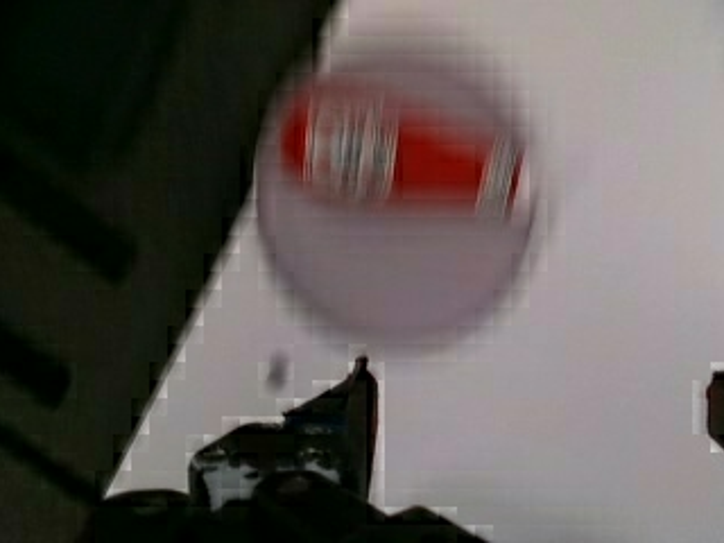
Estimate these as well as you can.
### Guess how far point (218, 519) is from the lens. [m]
about 0.100 meters

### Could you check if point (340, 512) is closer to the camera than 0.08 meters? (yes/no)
no

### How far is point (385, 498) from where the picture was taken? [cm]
about 48.9 centimeters

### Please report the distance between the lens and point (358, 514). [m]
about 0.096 meters

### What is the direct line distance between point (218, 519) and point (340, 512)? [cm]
about 1.8 centimeters

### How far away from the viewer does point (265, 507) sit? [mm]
about 101 millimeters

